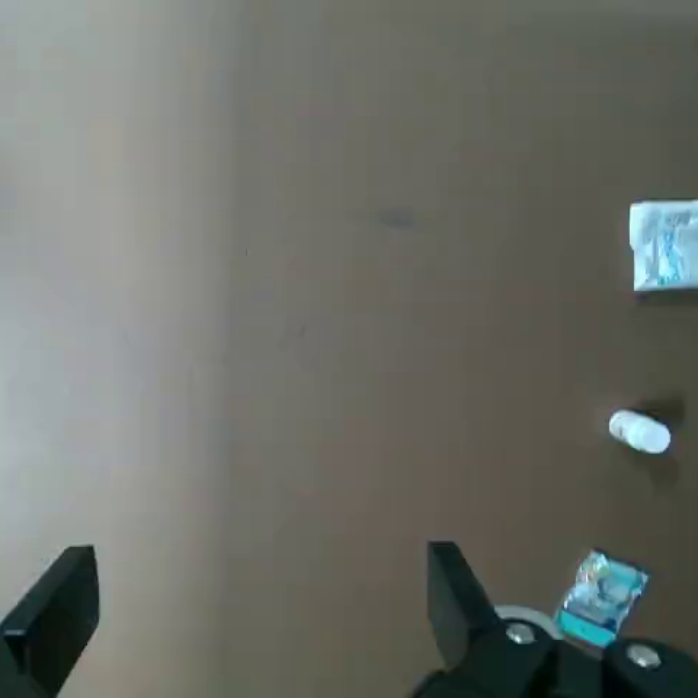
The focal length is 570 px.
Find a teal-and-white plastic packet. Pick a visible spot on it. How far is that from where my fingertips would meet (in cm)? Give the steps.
Where the fingertips would meet: pixel (267, 548), depth ≈ 15.6 cm
Teal-and-white plastic packet: pixel (602, 596), depth ≈ 62.8 cm
Forward = object depth - fingertip depth = 62.8 - 15.6 = 47.2 cm
Right of the fingertips ≈ 35.1 cm
Down from the fingertips ≈ 22.2 cm
Total distance = √(forward² + right² + down²) = √(47.2² + 35.1² + 22.2²) = 62.9 cm
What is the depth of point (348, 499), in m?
0.62
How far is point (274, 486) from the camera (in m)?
0.62
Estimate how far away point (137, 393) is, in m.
0.61
